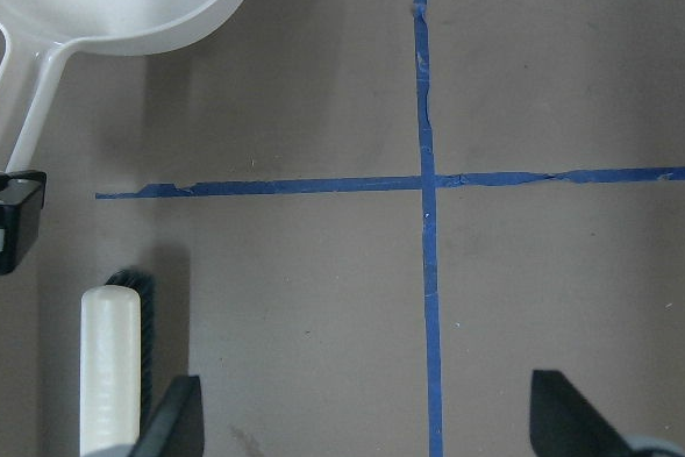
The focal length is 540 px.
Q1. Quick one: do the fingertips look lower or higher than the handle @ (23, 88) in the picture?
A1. Lower

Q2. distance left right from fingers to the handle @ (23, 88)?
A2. 6.5 inches to the left

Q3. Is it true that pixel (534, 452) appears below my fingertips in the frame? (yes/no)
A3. Yes

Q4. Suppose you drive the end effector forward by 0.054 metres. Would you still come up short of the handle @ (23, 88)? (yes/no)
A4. Yes

